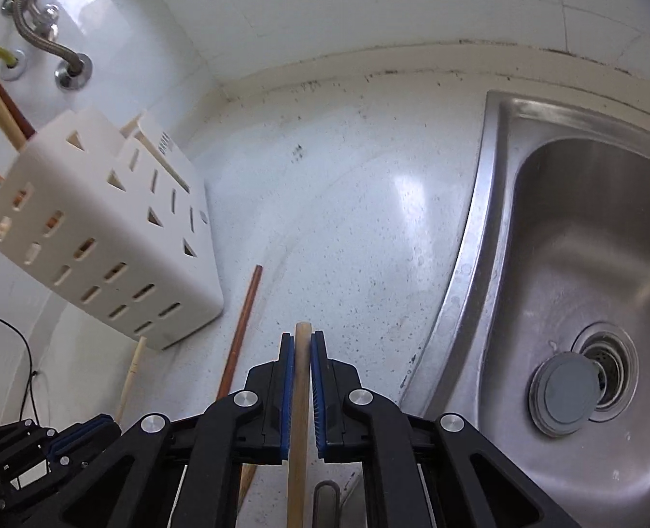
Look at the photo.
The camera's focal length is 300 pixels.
i need the depth for the point at (372, 178)
Answer in a sentence.
The distance from the camera to the point at (372, 178) is 22.3 cm.
Say the depth of the point at (147, 297). Answer in a sentence.
The camera sees the point at (147, 297) at a depth of 15.7 cm.
Give me the depth of the point at (143, 282). Answer in a sentence.
The point at (143, 282) lies at roughly 14.9 cm from the camera.
For the log: distance between the point at (147, 297) and the point at (423, 412)? Answer in a sentence.
The distance of the point at (147, 297) from the point at (423, 412) is about 16.5 cm.
farther from camera: the point at (423, 412) than the point at (299, 195)? Yes or no?
no
